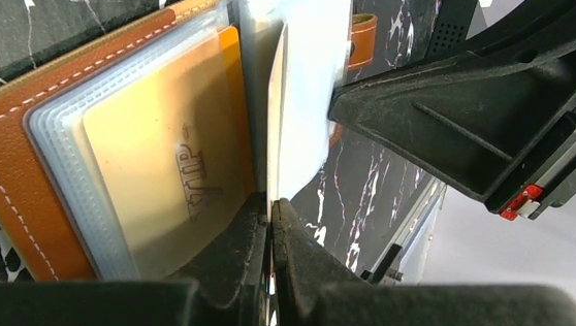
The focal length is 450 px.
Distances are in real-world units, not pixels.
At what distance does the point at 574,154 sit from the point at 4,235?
7.90 inches

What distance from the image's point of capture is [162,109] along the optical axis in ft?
0.357

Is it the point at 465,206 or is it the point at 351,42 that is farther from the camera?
the point at 465,206

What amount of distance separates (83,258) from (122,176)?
0.073 feet

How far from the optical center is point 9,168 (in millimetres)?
85

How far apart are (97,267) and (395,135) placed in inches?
5.51

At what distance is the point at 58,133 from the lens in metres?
0.087

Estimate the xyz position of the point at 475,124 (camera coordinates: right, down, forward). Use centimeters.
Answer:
(8.2, -1.7, 19.6)

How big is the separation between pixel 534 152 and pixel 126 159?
0.167 metres

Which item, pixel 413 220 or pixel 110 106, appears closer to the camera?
pixel 110 106

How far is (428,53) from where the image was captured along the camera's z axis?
350mm

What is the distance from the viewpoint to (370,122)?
200 millimetres

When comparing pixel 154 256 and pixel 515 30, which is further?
pixel 515 30

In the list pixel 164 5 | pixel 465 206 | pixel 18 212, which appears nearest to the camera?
pixel 18 212

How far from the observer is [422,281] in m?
0.742

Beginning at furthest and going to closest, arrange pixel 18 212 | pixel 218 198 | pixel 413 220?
pixel 413 220 > pixel 218 198 > pixel 18 212

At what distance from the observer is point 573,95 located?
176 mm

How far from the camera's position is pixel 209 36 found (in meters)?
0.117

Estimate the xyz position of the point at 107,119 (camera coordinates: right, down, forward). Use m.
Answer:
(-0.039, -0.010, 0.095)

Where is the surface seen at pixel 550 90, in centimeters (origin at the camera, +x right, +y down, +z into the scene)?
(10.7, -3.0, 18.3)

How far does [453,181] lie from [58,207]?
168mm

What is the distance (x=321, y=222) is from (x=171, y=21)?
17.7 centimetres

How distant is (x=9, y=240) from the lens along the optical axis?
0.097 m
